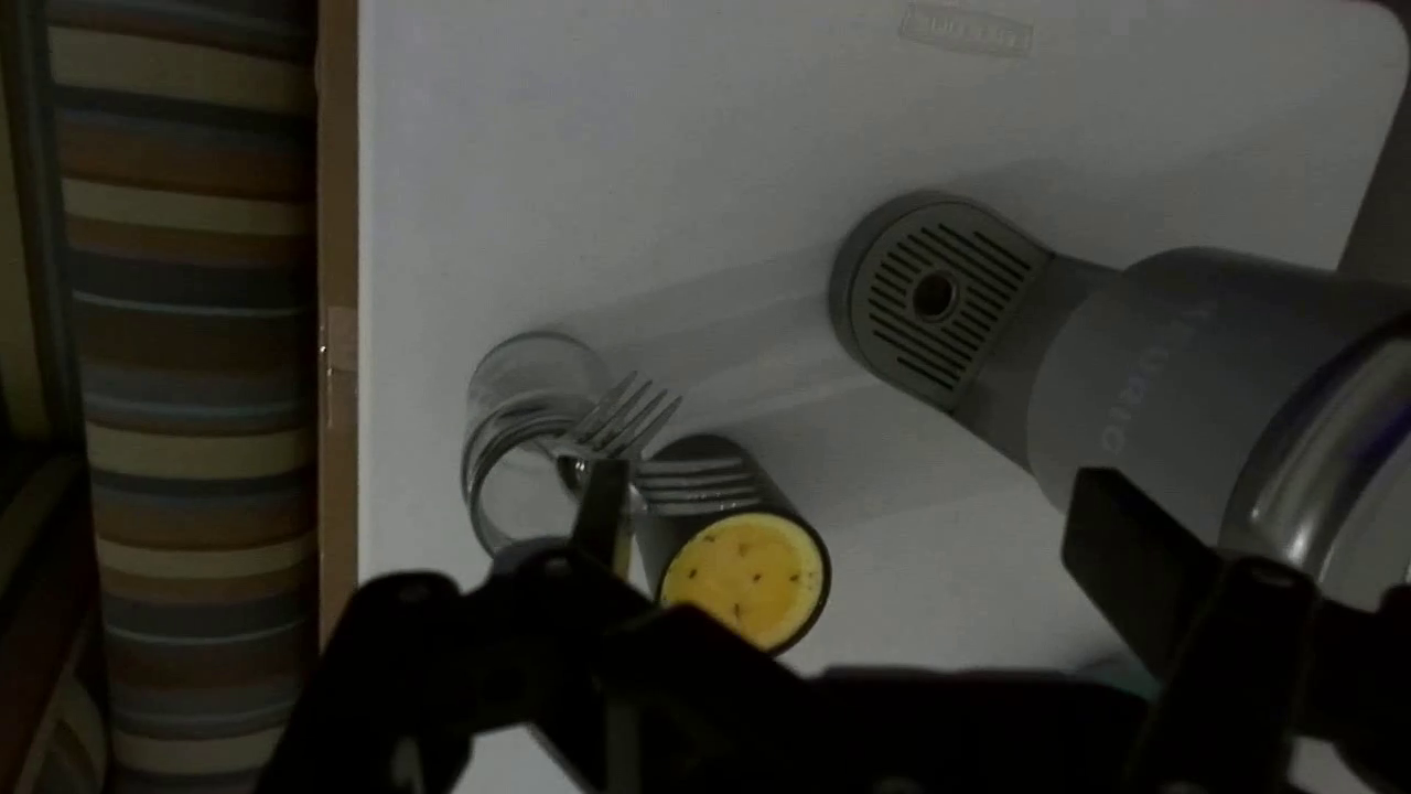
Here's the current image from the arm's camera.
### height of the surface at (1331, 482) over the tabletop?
Approx. 28.8 cm

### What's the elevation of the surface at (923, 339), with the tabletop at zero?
Approx. 1.6 cm

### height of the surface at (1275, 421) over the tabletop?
Approx. 27.1 cm

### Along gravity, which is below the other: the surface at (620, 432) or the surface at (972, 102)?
The surface at (972, 102)

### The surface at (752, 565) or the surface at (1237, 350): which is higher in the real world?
The surface at (1237, 350)

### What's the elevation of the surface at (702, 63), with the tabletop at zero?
Approx. 0.0 cm

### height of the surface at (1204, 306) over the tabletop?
Approx. 22.0 cm

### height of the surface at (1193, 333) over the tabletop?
Approx. 22.7 cm

